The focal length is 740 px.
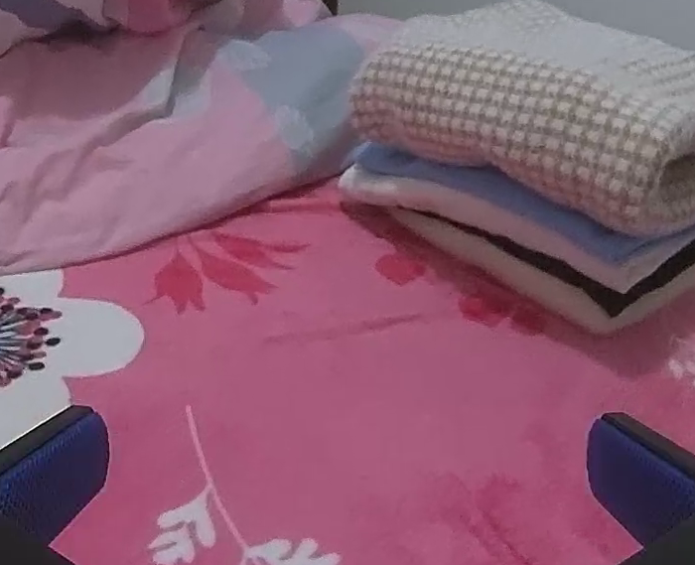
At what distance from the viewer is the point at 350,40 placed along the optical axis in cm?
79.8

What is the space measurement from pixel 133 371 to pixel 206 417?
6.6 cm

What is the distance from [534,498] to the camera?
379mm

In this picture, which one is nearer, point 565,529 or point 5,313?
point 565,529

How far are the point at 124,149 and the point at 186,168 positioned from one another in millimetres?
58

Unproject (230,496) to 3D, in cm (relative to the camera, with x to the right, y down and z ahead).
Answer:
(-5.9, 11.0, 36.8)

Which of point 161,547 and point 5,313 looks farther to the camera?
point 5,313

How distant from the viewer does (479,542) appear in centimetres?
35.2

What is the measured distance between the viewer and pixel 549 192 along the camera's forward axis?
0.48 meters

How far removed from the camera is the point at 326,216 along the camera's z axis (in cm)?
66.9

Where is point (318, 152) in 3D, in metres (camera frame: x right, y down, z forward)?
(-0.028, -0.124, 0.703)

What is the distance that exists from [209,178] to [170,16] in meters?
0.20

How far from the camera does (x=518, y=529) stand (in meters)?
0.36

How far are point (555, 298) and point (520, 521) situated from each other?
0.699ft

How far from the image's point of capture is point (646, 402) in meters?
0.45

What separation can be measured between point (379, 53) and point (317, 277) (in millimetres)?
190

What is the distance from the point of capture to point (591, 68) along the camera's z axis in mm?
478

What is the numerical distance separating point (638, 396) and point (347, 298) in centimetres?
22.4

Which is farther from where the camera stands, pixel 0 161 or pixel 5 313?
pixel 0 161

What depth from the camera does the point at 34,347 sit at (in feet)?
1.54

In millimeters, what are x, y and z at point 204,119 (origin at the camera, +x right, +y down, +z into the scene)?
(-135, -152, 679)

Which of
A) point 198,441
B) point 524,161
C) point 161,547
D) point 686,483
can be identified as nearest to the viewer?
point 686,483

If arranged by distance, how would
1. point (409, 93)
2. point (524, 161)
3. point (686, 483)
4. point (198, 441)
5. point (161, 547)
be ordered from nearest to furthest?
point (686, 483)
point (161, 547)
point (198, 441)
point (524, 161)
point (409, 93)
